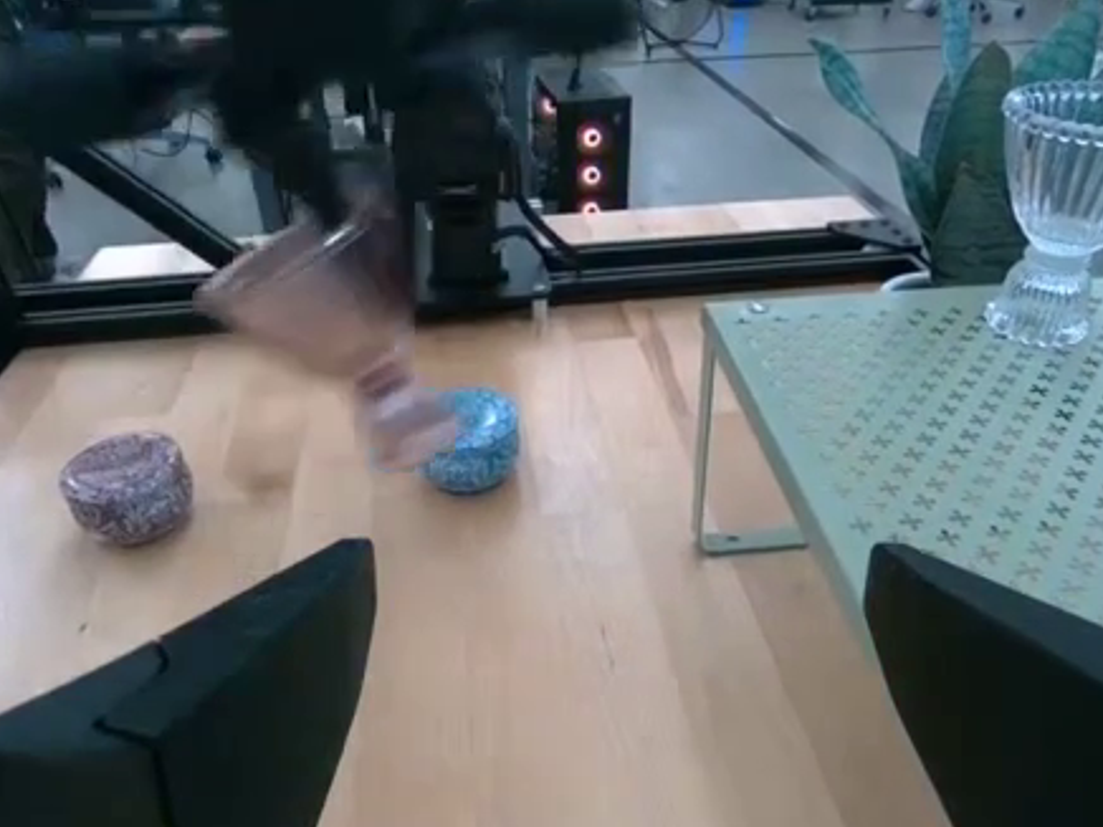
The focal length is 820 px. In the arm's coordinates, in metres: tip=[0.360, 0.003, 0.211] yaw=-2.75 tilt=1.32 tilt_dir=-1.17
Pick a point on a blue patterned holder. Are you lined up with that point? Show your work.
Blue patterned holder: pixel (469, 469)
Spot straight below the gripper: below the picture
Gap right in the picture ≈ -0.065 m
Gap up in the picture ≈ 0.286 m
Picture right, in the arm's axes = (cos(yaw), sin(yaw)) = (cos(-2.75), sin(-2.75)) = (-0.924, -0.382)
Picture up, in the arm's axes = (-sin(yaw), cos(yaw)) = (0.382, -0.924)
Move = gap right × picture right + gap up × picture up = -0.065 × (-0.924, -0.382) + 0.286 × (0.382, -0.924) = (0.169, -0.239) m
Goal = tip + move = (0.360, 0.003) + (0.169, -0.239) = (0.529, -0.236) m
Distance to move = √(0.169² + (-0.239)²) = 0.293 m
Lined up (within 0.02 m)? 0.293 ≥ 0.02, so no
